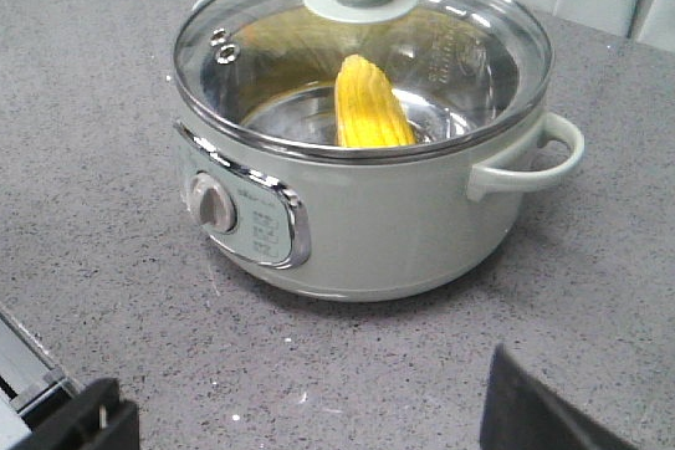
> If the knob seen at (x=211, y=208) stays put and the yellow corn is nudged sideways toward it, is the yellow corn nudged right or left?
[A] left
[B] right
[A]
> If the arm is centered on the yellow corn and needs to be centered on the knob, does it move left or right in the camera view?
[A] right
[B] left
[B]
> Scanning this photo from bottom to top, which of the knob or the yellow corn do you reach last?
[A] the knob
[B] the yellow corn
[B]
